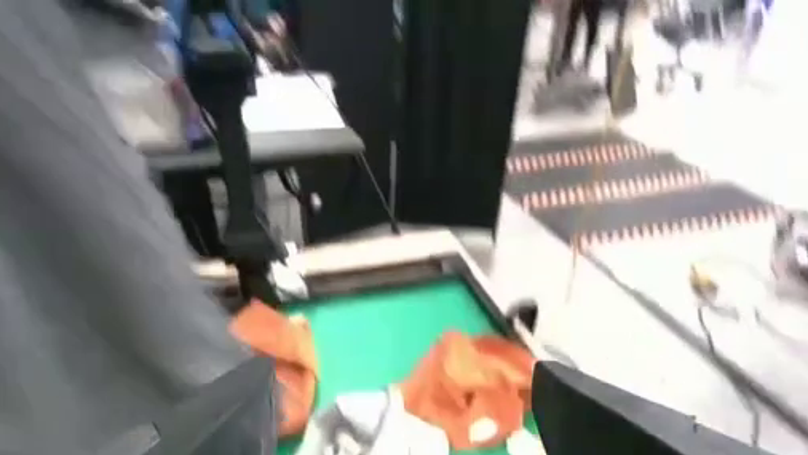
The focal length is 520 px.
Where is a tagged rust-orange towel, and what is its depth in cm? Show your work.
Location: (465, 390)
Endpoints: (432, 350), (519, 424)
Size in pixels = √((519 − 432)² + (424 − 350)²) = 114 px
Physical size ≈ 14.4 cm
Depth = focal length × physical size / size in pixels = 520 × 14.4 / 114 = 65.7 cm
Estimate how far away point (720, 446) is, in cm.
6.8
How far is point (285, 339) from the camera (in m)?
0.743
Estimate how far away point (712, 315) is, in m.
2.246
